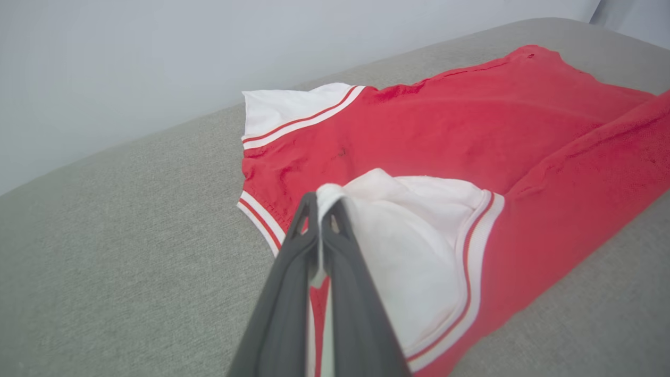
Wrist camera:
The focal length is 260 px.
Along the camera's viewing axis, point (522,47) is 0.376 m out.
The camera sees point (505,172) at a depth of 0.227 m.
Point (505,172) lies at a distance from point (75,67) of about 0.614 m.
